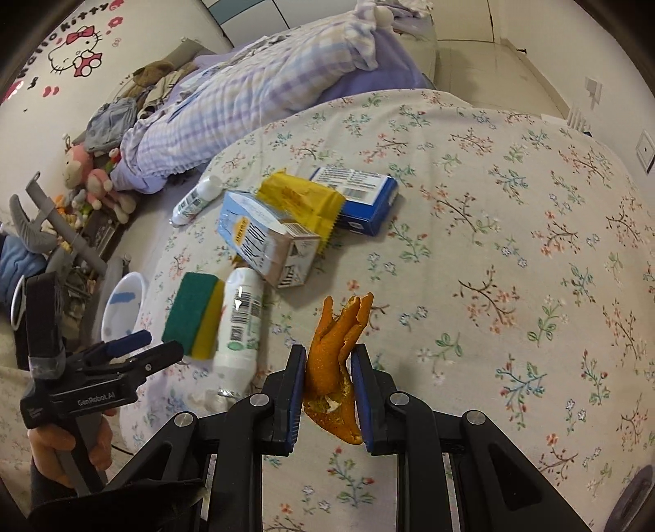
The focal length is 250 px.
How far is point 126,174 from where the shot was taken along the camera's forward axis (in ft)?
3.062

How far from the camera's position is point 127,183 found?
998mm

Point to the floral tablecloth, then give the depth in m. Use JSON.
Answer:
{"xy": [512, 254], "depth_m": 0.173}

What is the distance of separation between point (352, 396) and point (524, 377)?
0.452ft

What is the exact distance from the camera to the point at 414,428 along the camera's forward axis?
6.1cm

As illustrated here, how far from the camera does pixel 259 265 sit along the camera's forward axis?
210 mm

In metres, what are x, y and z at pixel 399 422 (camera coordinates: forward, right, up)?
(0.068, 0.022, -0.041)

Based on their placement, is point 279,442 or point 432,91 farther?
point 432,91

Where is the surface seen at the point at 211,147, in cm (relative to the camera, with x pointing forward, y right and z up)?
(56.2, -32.5, 38.8)

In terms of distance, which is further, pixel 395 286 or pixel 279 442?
pixel 395 286

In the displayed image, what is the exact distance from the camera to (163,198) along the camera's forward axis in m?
1.235

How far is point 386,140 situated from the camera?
0.858 ft

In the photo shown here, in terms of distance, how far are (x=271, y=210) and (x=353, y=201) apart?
0.239ft

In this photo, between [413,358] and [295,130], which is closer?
[413,358]

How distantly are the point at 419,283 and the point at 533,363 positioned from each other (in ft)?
0.375

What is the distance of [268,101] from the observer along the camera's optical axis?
1.212 ft

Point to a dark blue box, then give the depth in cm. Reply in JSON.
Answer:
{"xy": [360, 201], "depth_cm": 21.3}

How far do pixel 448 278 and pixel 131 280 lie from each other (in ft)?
1.891

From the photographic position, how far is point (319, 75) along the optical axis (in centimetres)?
30.2
